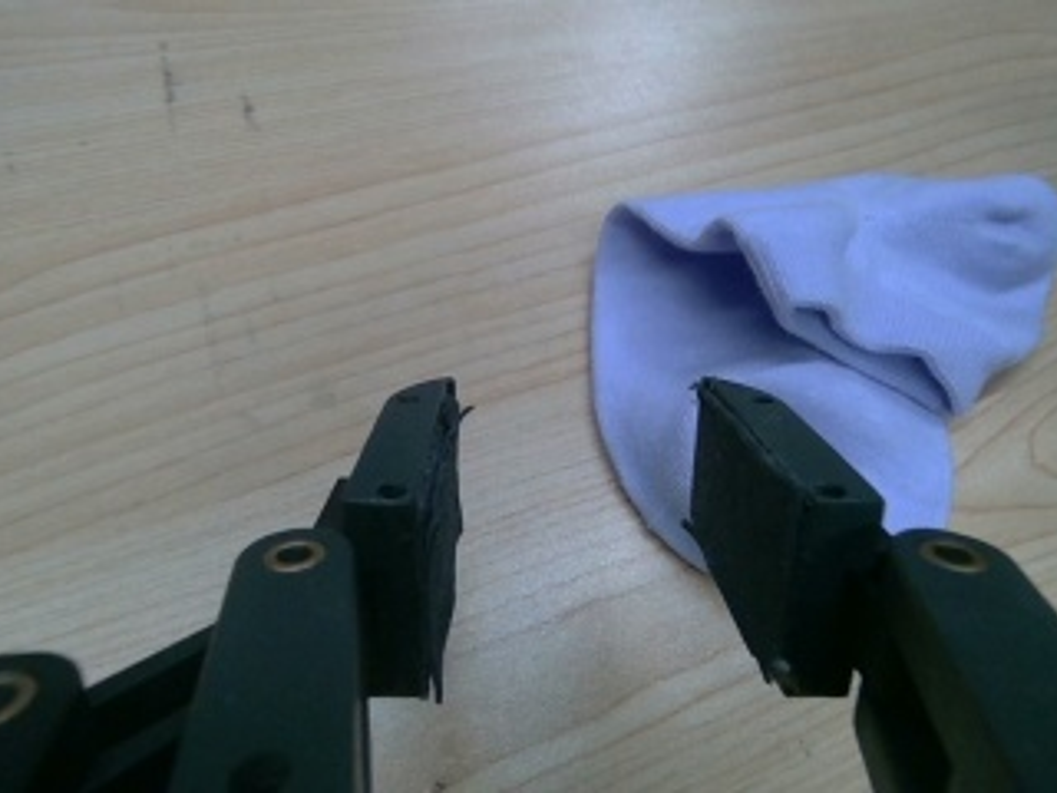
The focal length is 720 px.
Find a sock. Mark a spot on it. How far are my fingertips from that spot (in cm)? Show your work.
Where the fingertips would meet: pixel (563, 444), depth ≈ 11.4 cm
Sock: pixel (840, 315), depth ≈ 14.8 cm
Ahead = object depth - fingertip depth = 14.8 - 11.4 = 3.4 cm
Right of the fingertips ≈ 6.0 cm
Down from the fingertips ≈ -2.4 cm
Total distance = √(ahead² + right² + down²) = √(3.4² + 6.0² + (-2.4)²) = 7.3 cm
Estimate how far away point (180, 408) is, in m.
0.155
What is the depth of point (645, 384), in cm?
15.8
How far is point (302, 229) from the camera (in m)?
0.183
